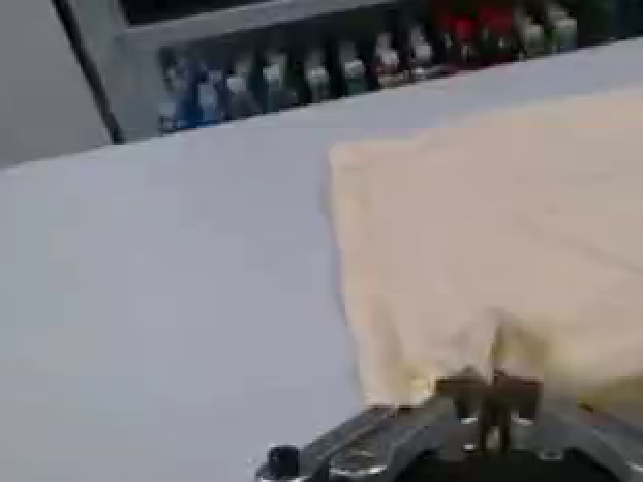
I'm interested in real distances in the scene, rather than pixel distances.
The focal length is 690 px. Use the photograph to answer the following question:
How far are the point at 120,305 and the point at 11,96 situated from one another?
1.843 metres

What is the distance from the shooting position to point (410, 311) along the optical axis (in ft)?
1.055

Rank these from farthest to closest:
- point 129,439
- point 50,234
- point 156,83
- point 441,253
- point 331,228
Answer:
point 156,83 → point 50,234 → point 331,228 → point 441,253 → point 129,439

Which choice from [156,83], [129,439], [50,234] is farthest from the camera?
[156,83]

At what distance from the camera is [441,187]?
0.416 meters

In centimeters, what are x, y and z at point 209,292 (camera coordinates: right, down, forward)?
(-5.7, 2.7, 38.0)

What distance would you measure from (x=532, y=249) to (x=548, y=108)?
0.568 ft

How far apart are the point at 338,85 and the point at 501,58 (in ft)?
1.078

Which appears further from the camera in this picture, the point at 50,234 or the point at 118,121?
the point at 118,121

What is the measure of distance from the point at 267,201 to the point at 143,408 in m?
0.176

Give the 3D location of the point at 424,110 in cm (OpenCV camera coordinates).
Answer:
(8.0, -10.1, 52.1)

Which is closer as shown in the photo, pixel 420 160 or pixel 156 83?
pixel 420 160

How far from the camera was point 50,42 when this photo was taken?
1.957 meters

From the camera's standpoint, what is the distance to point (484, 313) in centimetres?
29.7

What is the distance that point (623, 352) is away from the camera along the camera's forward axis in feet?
0.788

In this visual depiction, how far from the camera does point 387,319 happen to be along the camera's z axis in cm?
32.2

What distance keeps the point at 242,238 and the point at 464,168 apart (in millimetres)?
144

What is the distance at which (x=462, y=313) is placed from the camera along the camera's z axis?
0.306 meters

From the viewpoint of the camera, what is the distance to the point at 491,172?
41.5cm

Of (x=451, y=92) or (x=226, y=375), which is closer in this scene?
(x=226, y=375)

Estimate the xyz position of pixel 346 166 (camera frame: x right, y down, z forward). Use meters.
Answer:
(0.018, -0.051, 0.472)

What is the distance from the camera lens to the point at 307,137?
528 mm

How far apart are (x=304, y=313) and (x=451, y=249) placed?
0.271 ft
